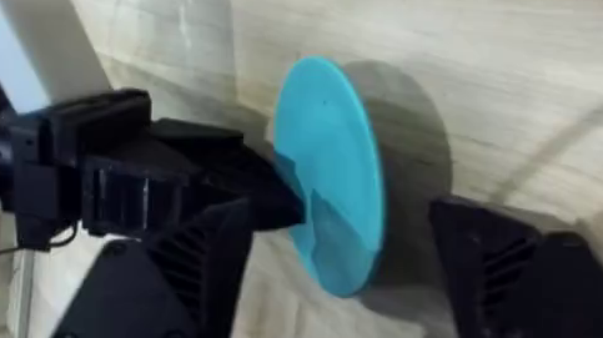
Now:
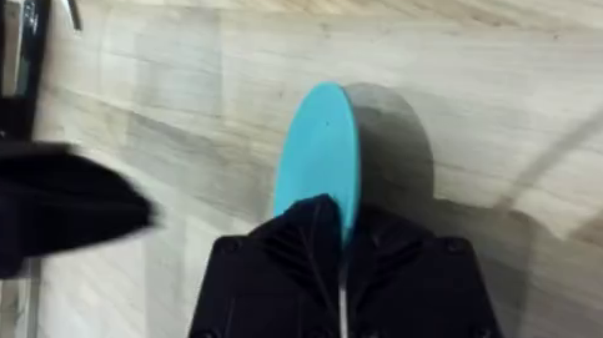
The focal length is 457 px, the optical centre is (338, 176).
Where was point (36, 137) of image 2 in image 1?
hidden
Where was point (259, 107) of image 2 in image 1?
[273, 69]
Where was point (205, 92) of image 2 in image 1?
[215, 51]
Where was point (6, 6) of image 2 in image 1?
out of view
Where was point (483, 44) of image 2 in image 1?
[529, 10]
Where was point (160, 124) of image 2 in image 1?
[166, 82]
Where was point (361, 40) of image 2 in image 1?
[390, 0]
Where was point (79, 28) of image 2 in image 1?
out of view
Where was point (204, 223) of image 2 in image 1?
hidden
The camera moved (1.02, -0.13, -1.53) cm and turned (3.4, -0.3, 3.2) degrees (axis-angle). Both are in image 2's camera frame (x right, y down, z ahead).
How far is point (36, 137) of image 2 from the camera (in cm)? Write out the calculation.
Same point in image 1: hidden, so can't triangulate
Depth by eye ~ 53.9 cm
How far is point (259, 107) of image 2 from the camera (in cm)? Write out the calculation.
Same point in image 1: (273, 69)
Lens distortion: small
Without the rotation = (273, 69) rotated by (-3.4, 0.3, -3.2) degrees = (271, 101)
Parallax in x = 271 - 259 = 12 px
Pixels from centre = 271 - 338 = -67 px
Depth = (focal length * move right - pixels from centre * move ahead) / parallax = (457 * 1.02 - (-67) * (-1.53)) / 12 = (466.14 - 102.51) / 12 = 363.63 / 12 = 30.3 cm
